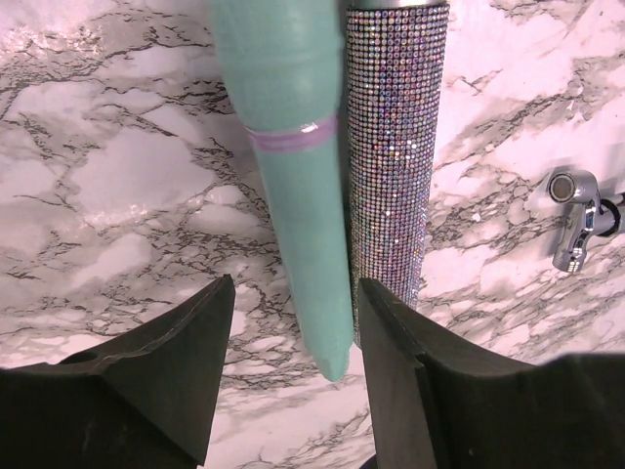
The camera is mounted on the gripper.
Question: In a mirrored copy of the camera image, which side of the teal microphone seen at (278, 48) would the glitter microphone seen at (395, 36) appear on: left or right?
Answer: Left

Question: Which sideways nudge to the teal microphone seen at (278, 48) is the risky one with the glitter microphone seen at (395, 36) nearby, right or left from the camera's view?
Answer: Right

